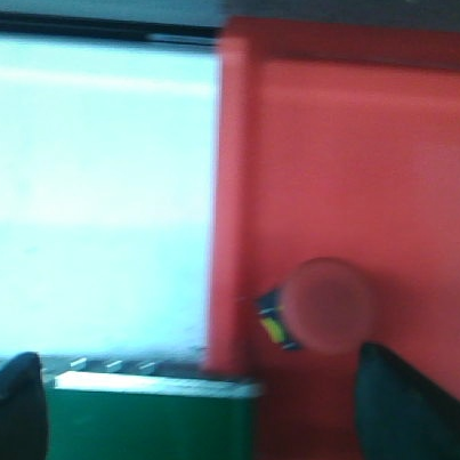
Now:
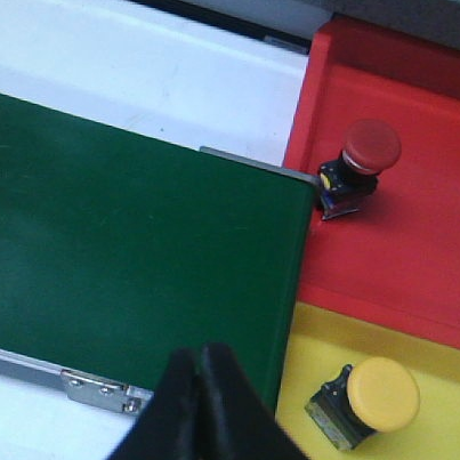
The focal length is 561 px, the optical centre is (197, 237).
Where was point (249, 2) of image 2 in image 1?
[105, 2]
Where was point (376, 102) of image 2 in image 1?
[334, 114]
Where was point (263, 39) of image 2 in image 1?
[145, 39]
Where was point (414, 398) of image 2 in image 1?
out of view
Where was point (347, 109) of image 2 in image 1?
[292, 140]
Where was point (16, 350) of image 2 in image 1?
out of view
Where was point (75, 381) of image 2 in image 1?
out of view
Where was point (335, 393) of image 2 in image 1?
out of view
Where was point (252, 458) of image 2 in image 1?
on the gripper
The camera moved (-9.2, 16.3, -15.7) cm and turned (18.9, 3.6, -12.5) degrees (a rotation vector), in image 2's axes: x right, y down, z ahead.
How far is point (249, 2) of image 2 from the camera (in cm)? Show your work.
Same point in image 1: (105, 2)
Lens distortion: small
With the camera's turn undone = (105, 2) rotated by (-18.9, -3.6, 12.5) degrees = (108, 180)
Disparity in y = 180 - 2 = 178 px
Pixels from centre = 180 - 237 = -57 px
Depth = (focal length × move down - pixels from centre × move ahead) / disparity = (561 × 16.3 - (-57) × (-15.7)) / 178 = (9144.3 - 894.9) / 178 = 8249.4 / 178 = 46.3 cm
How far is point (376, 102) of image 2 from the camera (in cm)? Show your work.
Same point in image 1: (334, 114)
Lens distortion: small
With the camera's turn undone = (334, 114) rotated by (-18.9, -3.6, 12.5) degrees = (299, 328)
Disparity in y = 328 - 102 = 226 px
Pixels from centre = 328 - 237 = 91 px
Depth = (focal length × move down - pixels from centre × move ahead) / disparity = (561 × 16.3 - 91 × (-15.7)) / 226 = (9144.3 - (-1428.7)) / 226 = 10573 / 226 = 46.8 cm
